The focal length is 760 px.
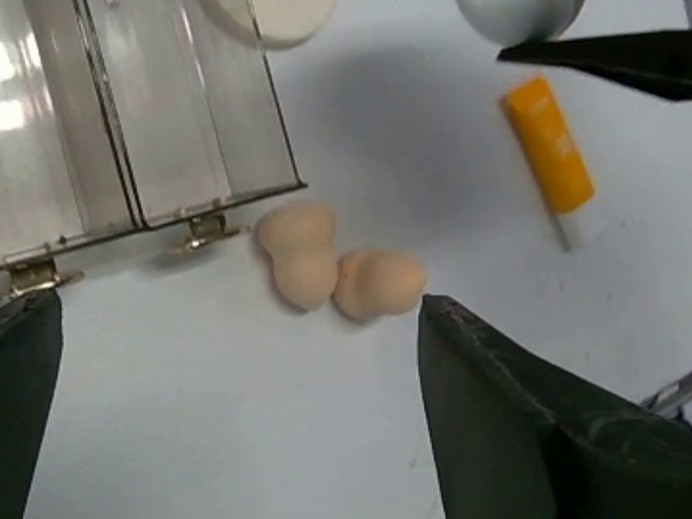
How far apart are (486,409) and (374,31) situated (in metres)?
0.379

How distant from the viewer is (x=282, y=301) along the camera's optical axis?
1.330ft

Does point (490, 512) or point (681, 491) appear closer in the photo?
point (681, 491)

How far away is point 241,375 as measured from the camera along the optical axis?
0.389m

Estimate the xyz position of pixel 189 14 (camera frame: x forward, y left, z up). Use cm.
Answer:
(37.6, 8.0, 12.5)

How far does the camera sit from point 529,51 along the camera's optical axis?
303 millimetres

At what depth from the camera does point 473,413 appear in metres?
0.113

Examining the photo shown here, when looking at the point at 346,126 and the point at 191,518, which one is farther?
the point at 346,126

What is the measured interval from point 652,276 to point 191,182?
1.280 feet

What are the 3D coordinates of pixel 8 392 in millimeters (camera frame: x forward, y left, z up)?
(116, 54, -21)

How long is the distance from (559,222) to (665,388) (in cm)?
17.0

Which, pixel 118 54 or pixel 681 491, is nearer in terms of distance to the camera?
pixel 681 491

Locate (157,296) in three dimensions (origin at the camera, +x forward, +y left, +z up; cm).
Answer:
(36.3, 9.2, -1.8)

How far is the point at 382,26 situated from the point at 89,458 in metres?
0.294

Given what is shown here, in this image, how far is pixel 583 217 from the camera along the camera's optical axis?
0.537 metres

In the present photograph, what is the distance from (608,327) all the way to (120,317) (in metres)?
0.367

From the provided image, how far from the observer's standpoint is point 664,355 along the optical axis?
0.609 metres

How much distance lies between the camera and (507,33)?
0.297 metres

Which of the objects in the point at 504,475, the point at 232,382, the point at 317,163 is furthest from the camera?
the point at 317,163

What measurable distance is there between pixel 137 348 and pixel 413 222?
0.187 m

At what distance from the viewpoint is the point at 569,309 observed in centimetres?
54.6

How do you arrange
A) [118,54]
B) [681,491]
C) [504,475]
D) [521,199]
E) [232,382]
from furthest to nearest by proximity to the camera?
[521,199]
[232,382]
[118,54]
[504,475]
[681,491]

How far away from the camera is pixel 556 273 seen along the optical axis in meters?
0.538
